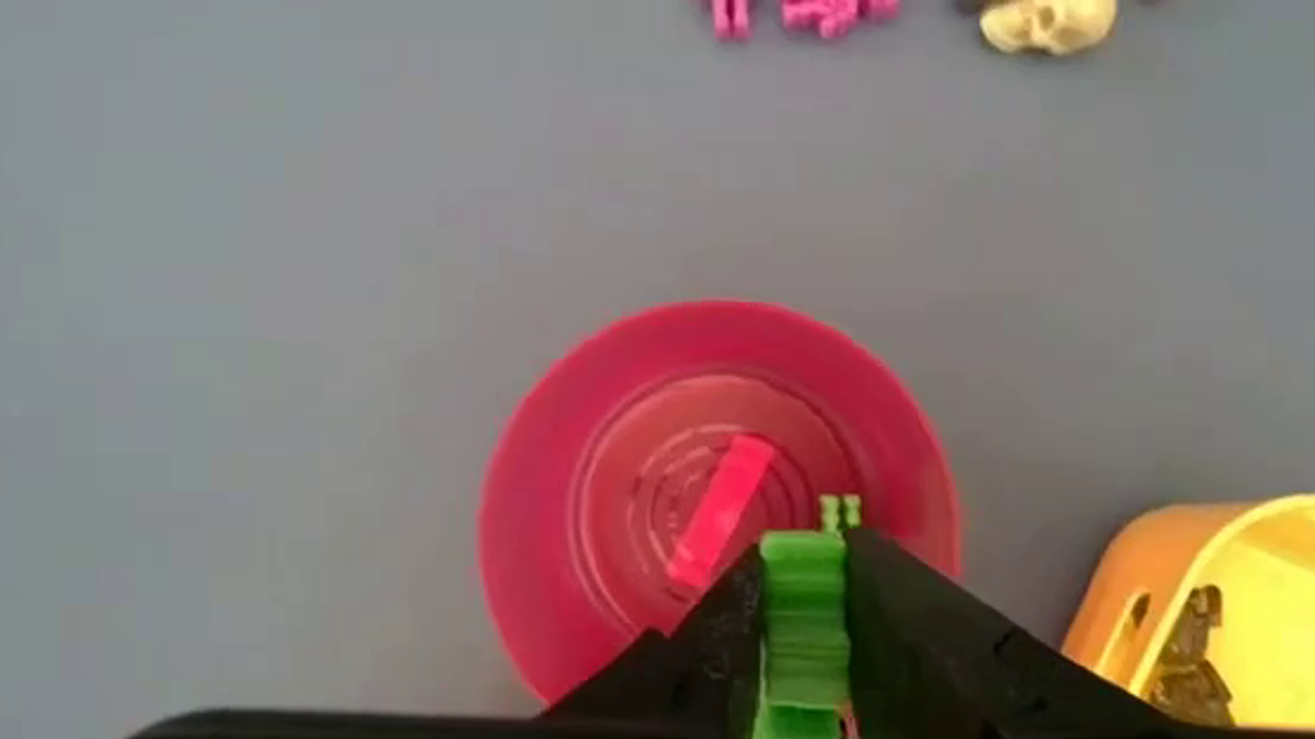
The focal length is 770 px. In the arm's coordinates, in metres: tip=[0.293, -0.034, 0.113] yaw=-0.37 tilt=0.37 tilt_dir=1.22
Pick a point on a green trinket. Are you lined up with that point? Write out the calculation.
Green trinket: pixel (801, 657)
Spot straight below the gripper: (778, 566)
Offset right in the picture: about 0.002 m
Offset up in the picture: about -0.010 m
Picture right, in the arm's axes = (cos(yaw), sin(yaw)) = (cos(-0.37), sin(-0.37)) = (0.932, -0.362)
Picture up, in the arm's axes = (-sin(yaw), cos(yaw)) = (0.362, 0.932)
Move = offset right * picture right + offset up * picture up = 0.002 * (0.932, -0.362) + (-0.010) * (0.362, 0.932) = (-0.002, -0.010) m
Goal = tip + move = (0.293, -0.034) + (-0.002, -0.010) = (0.291, -0.044) m
Length of the move = sqrt((-0.002)^2 + (-0.010)^2) = 0.010 m
Lined up (within 0.02 m)? 0.010 < 0.02, so yes
